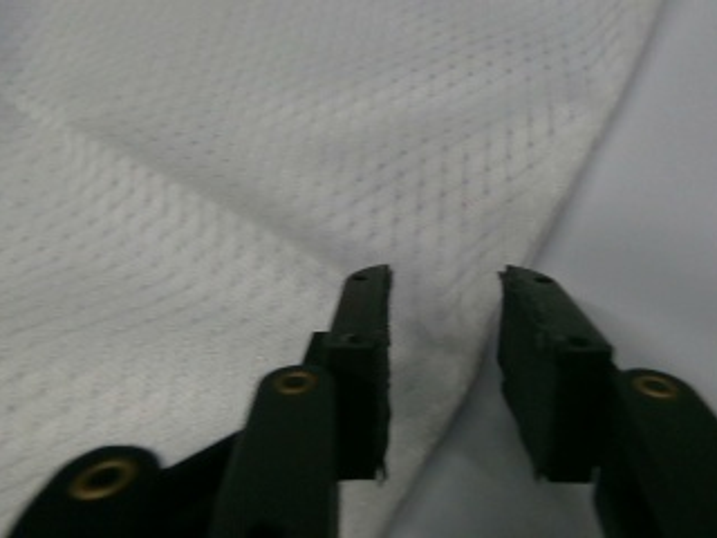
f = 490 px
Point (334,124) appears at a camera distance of 16 cm.
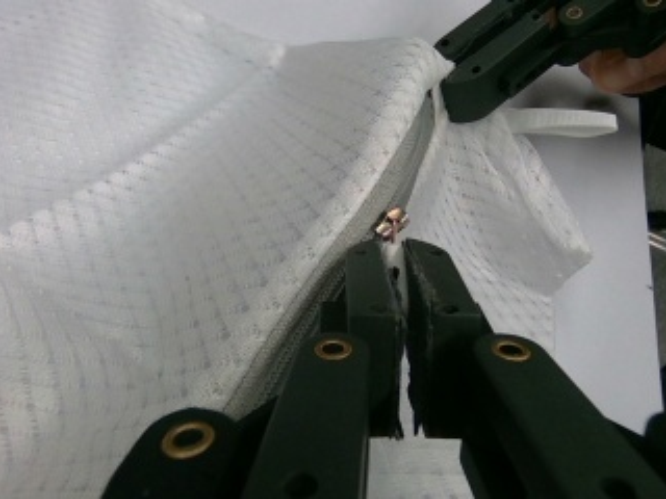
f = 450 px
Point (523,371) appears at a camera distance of 6 cm.
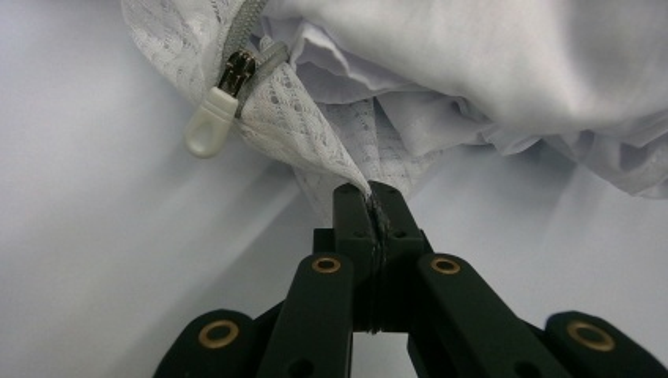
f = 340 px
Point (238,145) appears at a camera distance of 13 cm.
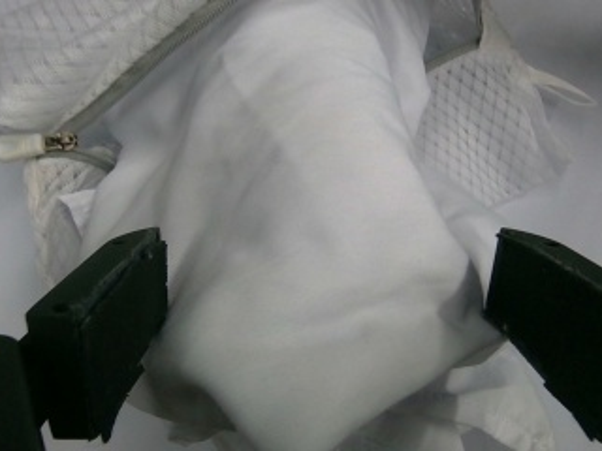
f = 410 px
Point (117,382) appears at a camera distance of 7 cm.
